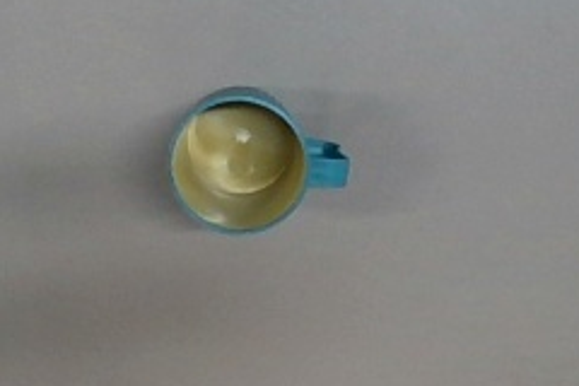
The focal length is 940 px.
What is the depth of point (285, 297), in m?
0.65
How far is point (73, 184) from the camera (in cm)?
63.8
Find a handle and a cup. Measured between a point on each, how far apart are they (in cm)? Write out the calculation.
Handle: pixel (326, 162), depth ≈ 58.7 cm
Cup: pixel (247, 165), depth ≈ 61.6 cm
Offset in the image plane ≈ 5.1 cm
Depth offset = 61.6 − 58.7 = 2.9 cm
Total distance = √(offset in the image plane² + depth offset²) = √(5.1² + 2.9²) = 5.9 cm
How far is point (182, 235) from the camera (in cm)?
64.4
